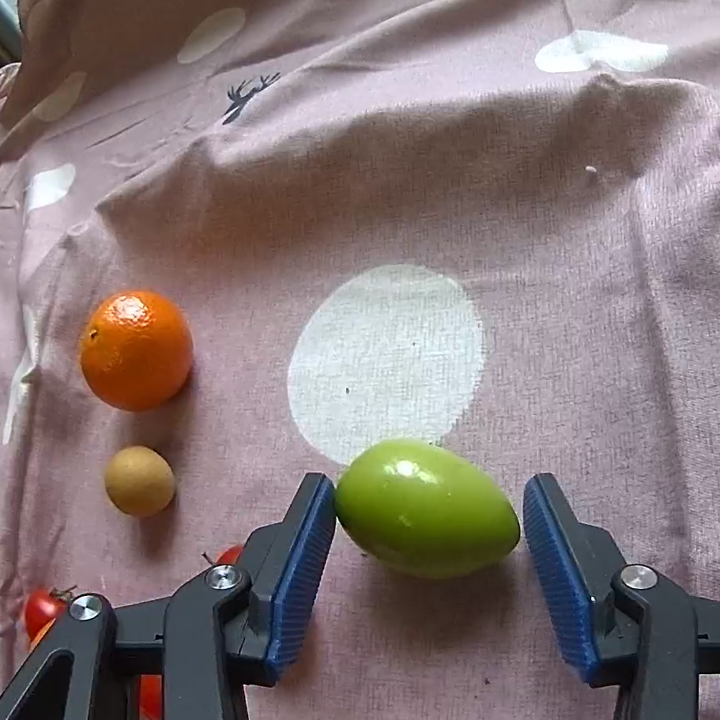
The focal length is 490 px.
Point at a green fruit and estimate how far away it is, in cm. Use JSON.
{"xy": [425, 511], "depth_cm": 10.7}
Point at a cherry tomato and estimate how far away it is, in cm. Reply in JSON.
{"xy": [43, 605], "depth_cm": 12.6}
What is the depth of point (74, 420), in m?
0.17
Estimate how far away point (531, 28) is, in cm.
21.9
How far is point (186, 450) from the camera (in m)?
0.16
